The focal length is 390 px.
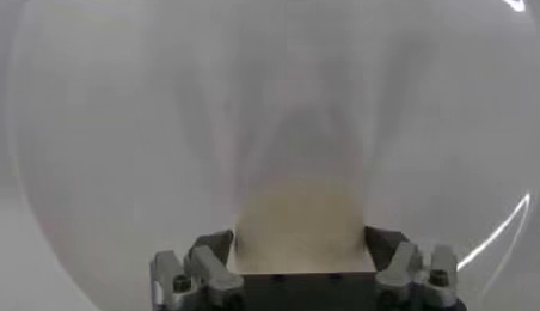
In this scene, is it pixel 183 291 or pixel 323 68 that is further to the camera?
pixel 323 68

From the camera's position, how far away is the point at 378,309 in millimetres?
142

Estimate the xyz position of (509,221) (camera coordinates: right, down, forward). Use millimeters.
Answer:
(158, 44, 248)

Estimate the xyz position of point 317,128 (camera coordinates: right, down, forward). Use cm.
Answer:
(3.0, -1.7, 24.9)

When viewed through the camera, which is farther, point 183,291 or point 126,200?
point 126,200

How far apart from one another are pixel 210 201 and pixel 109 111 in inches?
3.16

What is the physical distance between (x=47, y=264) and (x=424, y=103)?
25.7 centimetres

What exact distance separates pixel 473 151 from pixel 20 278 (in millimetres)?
294

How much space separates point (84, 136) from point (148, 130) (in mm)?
36

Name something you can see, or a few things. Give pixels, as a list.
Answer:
- baozi (299, 224)

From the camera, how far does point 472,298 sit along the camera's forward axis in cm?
25.2

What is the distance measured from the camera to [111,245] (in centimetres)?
24.0

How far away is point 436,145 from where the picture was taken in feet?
0.817

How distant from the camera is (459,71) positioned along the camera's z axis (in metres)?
0.244

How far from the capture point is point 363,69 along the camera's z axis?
0.248m

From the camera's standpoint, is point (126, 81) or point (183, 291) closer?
point (183, 291)

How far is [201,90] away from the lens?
244 millimetres

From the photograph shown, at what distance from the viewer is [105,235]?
239 millimetres
